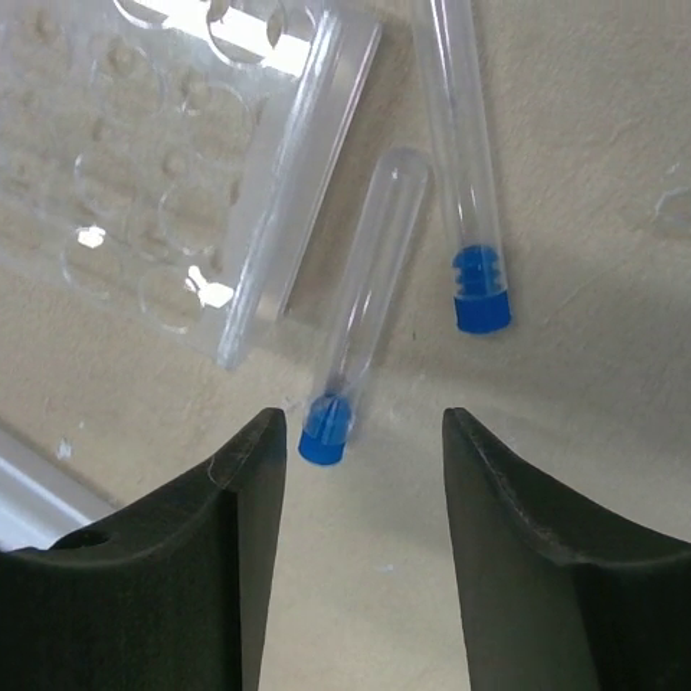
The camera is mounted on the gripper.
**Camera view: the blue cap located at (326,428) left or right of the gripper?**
Left.

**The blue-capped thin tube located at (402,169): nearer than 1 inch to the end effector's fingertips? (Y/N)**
N.

